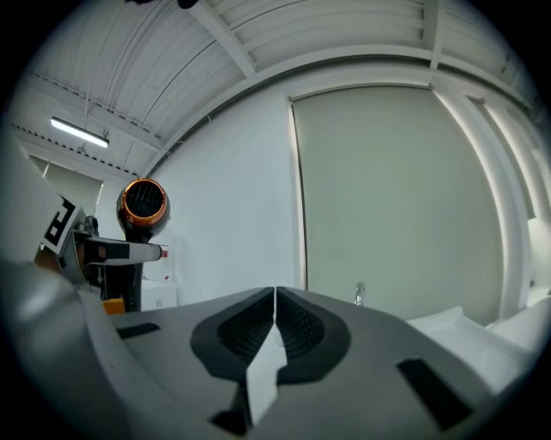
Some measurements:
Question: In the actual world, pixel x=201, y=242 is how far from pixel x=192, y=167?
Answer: About 84.2 cm.

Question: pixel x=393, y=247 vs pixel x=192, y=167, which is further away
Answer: Pixel x=192, y=167.

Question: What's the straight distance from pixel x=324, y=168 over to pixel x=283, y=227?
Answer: About 45.5 cm.

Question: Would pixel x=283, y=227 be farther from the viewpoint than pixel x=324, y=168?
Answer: No.

